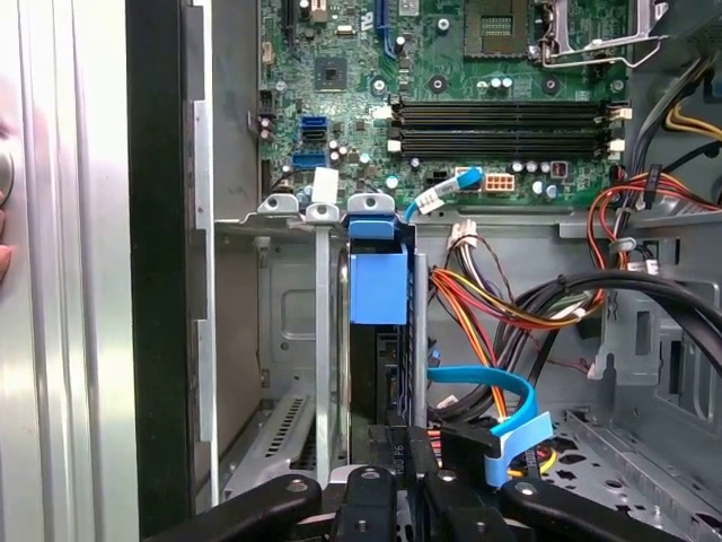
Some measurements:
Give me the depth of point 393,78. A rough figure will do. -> 30 cm or so.
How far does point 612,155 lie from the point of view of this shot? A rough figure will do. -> It's roughly 30 cm from the lens.
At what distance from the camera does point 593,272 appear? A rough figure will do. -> The camera is 25 cm from point 593,272.
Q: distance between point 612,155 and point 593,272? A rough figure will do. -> Estimated: 10 cm.
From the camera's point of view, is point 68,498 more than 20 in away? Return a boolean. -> False
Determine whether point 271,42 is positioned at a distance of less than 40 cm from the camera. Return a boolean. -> True
